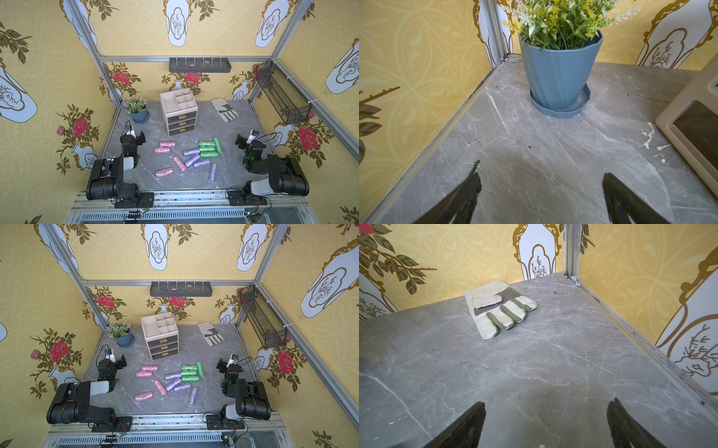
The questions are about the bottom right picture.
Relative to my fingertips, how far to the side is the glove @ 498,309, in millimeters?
left by 111 mm
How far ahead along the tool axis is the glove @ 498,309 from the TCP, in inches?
~9.8 in
